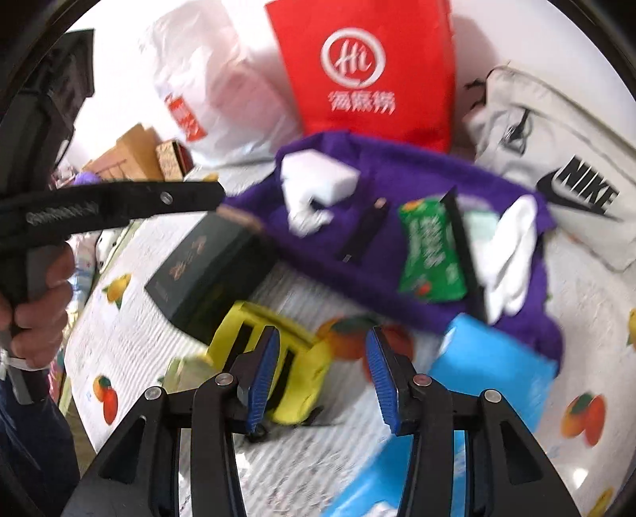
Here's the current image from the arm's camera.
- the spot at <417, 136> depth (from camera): 27.0 cm
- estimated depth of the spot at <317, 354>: 16.0 cm
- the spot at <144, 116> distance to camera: 59.6 cm
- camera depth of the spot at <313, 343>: 16.8 cm
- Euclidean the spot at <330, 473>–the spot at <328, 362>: 9.3 cm
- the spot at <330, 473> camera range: 13.7 cm
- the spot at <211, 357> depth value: 18.2 cm
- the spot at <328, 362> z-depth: 15.8 cm
